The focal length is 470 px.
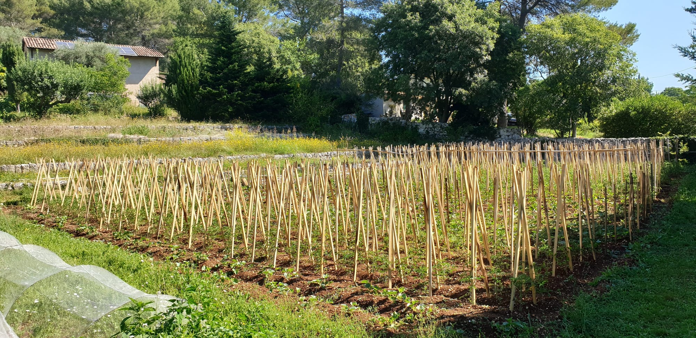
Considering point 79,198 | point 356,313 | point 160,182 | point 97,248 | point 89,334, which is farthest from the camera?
point 160,182

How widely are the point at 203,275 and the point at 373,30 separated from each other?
1894 centimetres

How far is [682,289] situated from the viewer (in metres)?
3.93

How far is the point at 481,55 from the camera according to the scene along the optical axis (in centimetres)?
1906

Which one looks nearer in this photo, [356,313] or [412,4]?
[356,313]

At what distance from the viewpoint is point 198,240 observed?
5.91 meters

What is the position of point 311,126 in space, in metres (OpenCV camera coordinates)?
(-1.64, -1.92, 21.11)

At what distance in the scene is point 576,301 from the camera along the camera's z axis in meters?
3.75

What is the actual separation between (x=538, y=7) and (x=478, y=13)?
542cm

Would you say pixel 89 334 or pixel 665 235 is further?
pixel 665 235

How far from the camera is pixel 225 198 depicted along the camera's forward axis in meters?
7.91

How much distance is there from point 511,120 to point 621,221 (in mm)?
22255

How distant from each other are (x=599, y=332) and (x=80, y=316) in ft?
11.4

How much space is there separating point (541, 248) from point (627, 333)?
1.81 meters

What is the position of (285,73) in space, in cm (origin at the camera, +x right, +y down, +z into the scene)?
(-315, -477, 2345)

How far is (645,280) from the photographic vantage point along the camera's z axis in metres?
4.16

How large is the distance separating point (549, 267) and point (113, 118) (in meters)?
18.7

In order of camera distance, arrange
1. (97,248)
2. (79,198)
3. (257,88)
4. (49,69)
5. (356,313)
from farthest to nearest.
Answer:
1. (257,88)
2. (49,69)
3. (79,198)
4. (97,248)
5. (356,313)

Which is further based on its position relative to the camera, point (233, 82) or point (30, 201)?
point (233, 82)

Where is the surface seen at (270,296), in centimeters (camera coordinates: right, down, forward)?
(-68, 112, 411)

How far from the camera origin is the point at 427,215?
12.9ft

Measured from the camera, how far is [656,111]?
60.2ft

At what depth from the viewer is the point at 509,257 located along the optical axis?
4922mm
